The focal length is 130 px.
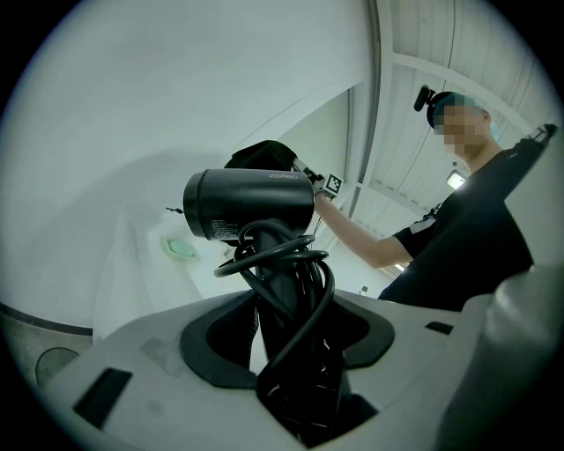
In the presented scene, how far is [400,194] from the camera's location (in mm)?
1885

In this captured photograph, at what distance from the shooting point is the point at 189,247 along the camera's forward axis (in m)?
0.410

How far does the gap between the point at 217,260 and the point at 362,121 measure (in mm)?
1895

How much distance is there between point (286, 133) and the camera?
2.384 ft

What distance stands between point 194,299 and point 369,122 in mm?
2163

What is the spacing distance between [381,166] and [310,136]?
1647 millimetres

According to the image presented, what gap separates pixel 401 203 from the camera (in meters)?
1.833

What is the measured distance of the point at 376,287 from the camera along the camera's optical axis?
3.495 meters

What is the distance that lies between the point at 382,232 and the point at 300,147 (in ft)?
11.262

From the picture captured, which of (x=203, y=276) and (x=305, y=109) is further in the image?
(x=305, y=109)

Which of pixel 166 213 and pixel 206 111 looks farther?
pixel 166 213

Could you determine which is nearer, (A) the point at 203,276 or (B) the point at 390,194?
(A) the point at 203,276

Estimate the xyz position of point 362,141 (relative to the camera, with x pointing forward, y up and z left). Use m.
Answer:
(1.389, 1.065, -1.009)

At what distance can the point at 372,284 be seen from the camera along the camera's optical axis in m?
3.581

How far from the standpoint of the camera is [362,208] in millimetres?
2942

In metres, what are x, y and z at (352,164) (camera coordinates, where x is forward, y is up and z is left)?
(1.827, 0.938, -1.061)

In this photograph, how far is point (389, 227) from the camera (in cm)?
275.6

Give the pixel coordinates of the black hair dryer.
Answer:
(251, 205)
